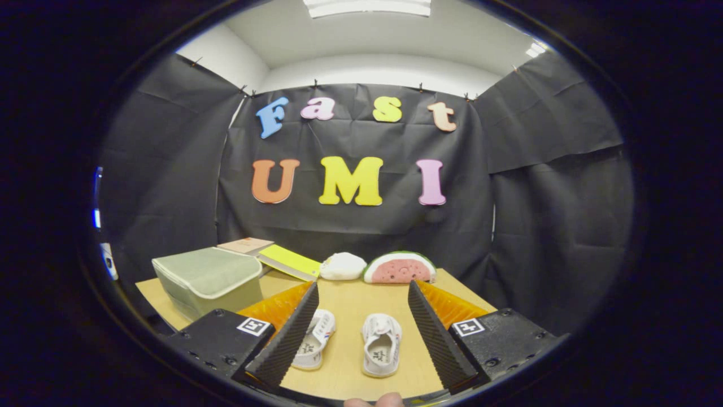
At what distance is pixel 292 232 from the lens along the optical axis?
3.188 ft

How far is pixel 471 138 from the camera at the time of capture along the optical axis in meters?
1.026

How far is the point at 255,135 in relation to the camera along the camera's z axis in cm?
100.7

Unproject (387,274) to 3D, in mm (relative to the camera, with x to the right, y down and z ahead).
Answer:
(78, 291, 649)

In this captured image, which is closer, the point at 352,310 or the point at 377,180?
the point at 352,310

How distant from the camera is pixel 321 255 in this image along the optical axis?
965 millimetres

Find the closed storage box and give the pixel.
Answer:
(208,280)

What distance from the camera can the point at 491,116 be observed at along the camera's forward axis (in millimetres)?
906

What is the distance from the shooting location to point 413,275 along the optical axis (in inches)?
25.23

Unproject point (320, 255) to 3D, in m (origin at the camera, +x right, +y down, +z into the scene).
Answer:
(-0.259, 0.303, 0.965)

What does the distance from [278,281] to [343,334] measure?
399mm

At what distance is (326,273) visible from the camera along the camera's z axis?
0.662 m

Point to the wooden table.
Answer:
(350, 361)

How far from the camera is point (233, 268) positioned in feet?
1.381

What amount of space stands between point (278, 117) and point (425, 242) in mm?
1361

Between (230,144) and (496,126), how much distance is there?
1.860 metres

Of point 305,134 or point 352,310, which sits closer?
point 352,310

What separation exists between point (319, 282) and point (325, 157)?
776mm
